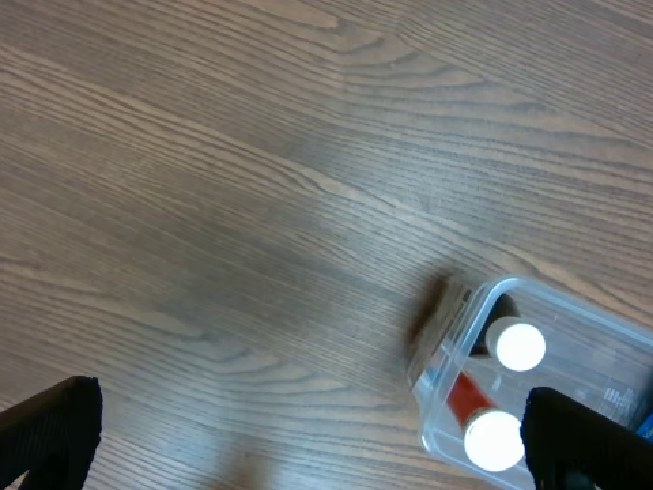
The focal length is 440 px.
The depth of the spot at <450, 76> is 36.7 cm.
The Euclidean distance from the spot at <369, 313> to the spot at <4, 467> measures 32.7 cm.
Measured from the camera, the farther of the spot at <585, 464> and the spot at <369, 313> is the spot at <369, 313>.
Between the spot at <312, 55> and the spot at <4, 467>, the lens is nearest to the spot at <4, 467>.
Along the camera's viewing axis, the spot at <59, 274> is 36.5 cm out.
